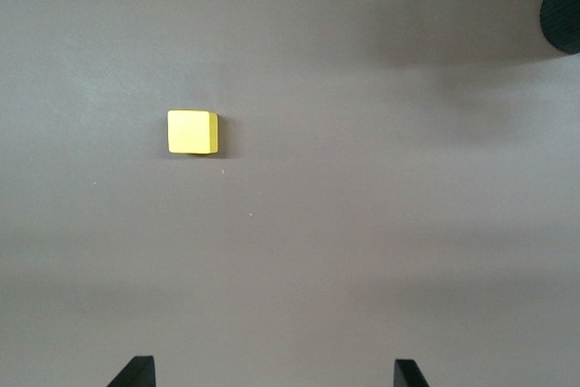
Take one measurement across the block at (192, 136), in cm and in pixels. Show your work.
True span: about 4.8 cm
Edges: (192, 110), (192, 153)
Span in pixels = 153 - 110 = 43 px
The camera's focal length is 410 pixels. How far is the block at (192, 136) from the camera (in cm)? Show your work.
Depth = focal length * true span / span in pixels = 410 * 4.8 / 43 = 45.8 cm
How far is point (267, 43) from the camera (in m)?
0.508
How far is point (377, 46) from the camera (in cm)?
50.9
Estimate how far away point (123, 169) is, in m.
0.538
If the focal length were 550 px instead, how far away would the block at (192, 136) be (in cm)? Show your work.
Depth = focal length * true span / span in pixels = 550 * 4.8 / 43 = 61.4 cm
